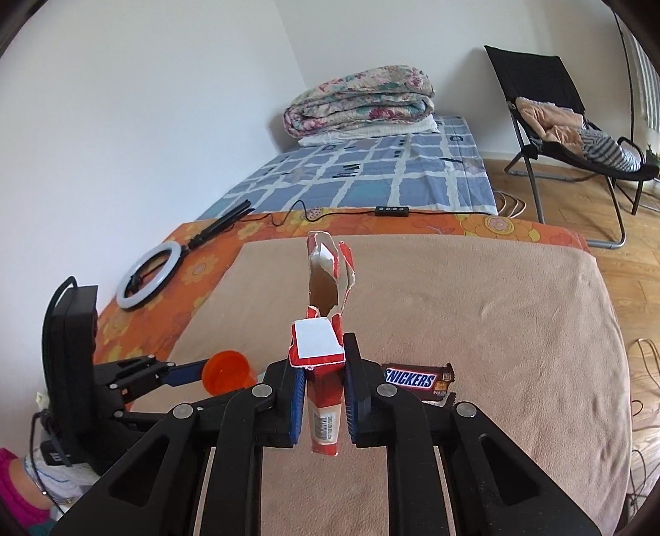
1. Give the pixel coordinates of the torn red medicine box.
column 323, row 373
